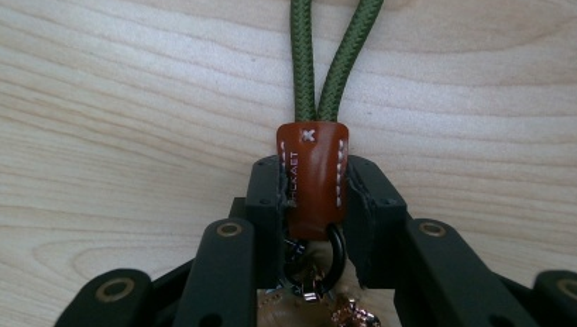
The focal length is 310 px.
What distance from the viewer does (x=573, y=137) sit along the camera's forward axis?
11.0cm

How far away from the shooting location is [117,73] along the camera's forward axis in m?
0.112

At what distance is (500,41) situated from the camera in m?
0.110

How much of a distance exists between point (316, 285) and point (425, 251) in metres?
0.038

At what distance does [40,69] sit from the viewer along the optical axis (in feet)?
0.370

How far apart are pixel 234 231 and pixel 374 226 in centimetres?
3.3

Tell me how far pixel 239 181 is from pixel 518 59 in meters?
0.110

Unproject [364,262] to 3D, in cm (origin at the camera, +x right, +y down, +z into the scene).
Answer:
(1.9, 2.5, 7.8)

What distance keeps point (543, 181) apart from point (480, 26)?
61 millimetres

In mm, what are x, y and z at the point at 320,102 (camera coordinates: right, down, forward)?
(10, -18, 91)

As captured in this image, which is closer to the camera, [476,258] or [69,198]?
[476,258]

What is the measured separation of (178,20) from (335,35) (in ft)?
0.188

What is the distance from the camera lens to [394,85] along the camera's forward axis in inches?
4.36

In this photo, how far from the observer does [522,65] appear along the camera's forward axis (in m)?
0.110

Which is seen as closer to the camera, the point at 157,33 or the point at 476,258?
the point at 476,258

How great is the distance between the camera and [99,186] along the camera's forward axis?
11.4 centimetres

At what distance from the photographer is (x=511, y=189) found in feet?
0.364

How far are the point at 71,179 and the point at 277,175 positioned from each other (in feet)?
0.277

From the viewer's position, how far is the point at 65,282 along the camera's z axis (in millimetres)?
115

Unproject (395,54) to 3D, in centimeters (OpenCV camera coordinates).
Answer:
(3.9, -3.9, 11.0)

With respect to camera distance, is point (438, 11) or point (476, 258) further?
point (438, 11)
